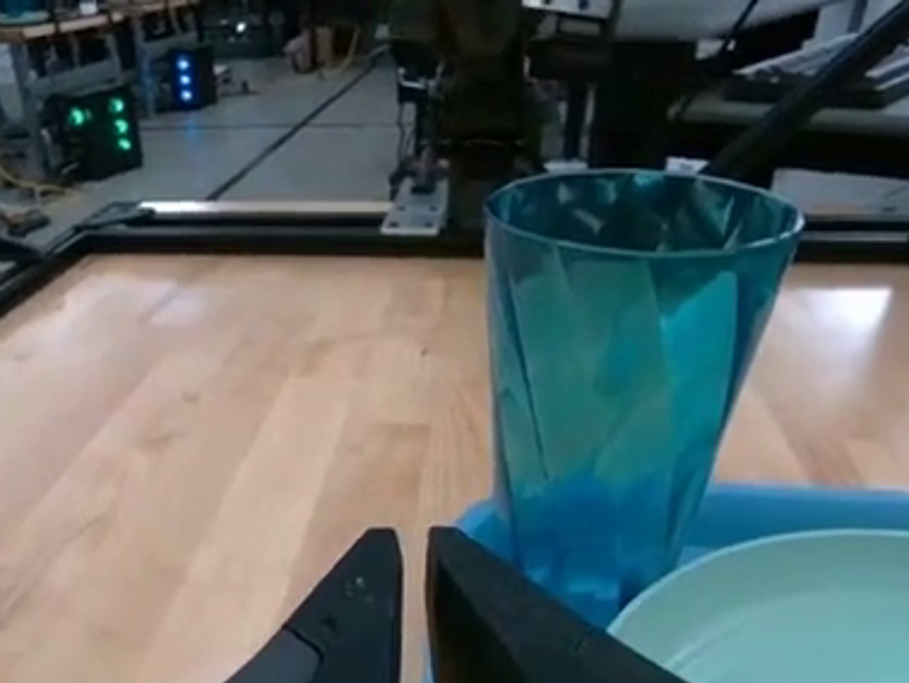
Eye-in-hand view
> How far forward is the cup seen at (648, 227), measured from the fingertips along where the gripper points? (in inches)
7
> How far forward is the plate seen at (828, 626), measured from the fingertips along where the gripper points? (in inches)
6
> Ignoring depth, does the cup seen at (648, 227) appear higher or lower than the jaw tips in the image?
higher
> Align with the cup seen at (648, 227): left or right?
right
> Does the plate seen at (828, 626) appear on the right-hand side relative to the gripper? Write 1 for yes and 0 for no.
1
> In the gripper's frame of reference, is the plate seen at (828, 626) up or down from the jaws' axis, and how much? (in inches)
down 4
